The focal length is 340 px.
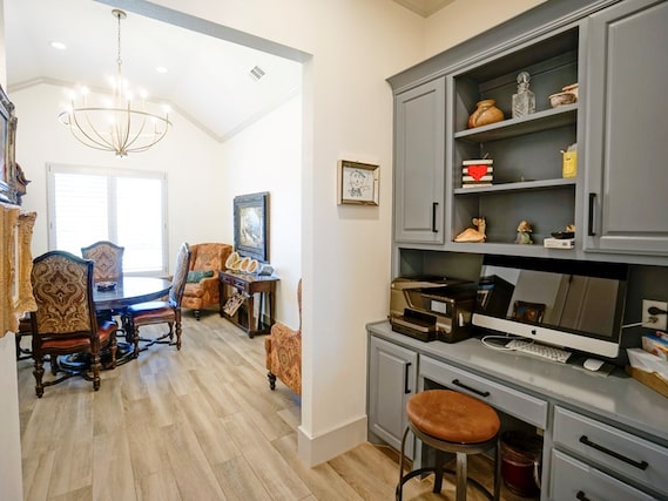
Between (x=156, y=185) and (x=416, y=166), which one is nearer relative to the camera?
(x=416, y=166)

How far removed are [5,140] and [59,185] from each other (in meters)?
5.00

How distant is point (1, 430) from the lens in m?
1.13

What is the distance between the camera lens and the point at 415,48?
8.47 ft

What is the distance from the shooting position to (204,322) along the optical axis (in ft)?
17.3

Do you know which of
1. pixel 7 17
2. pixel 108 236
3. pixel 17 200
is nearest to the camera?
pixel 17 200

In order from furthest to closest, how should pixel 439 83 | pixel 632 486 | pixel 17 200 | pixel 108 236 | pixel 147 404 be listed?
pixel 108 236 → pixel 147 404 → pixel 439 83 → pixel 17 200 → pixel 632 486

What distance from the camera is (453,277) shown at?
253 cm

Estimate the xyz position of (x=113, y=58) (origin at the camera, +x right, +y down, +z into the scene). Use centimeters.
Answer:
(-301, -262, 452)

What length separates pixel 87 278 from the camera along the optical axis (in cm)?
289

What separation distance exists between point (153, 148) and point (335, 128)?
491cm

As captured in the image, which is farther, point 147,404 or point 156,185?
point 156,185

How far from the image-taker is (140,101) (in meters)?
5.60

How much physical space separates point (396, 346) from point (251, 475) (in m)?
1.18

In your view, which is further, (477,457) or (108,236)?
(108,236)

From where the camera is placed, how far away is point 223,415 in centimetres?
270

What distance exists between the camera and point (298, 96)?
4187 mm

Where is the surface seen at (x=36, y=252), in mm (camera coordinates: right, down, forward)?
(-4501, 37, 4975)

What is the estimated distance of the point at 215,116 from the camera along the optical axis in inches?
227

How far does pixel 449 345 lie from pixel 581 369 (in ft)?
2.03

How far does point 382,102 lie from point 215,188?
487cm

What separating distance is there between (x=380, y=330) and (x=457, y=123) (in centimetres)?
139

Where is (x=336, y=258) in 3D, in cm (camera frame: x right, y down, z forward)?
(1, 5, 221)
